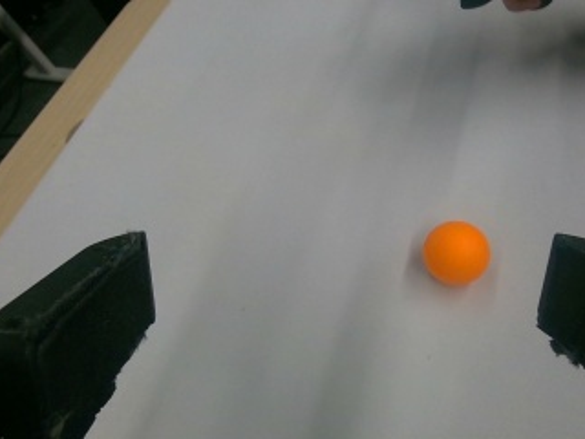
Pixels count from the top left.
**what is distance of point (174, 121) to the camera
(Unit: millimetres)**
Approximately 394 millimetres.

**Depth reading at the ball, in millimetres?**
Approximately 235 millimetres.

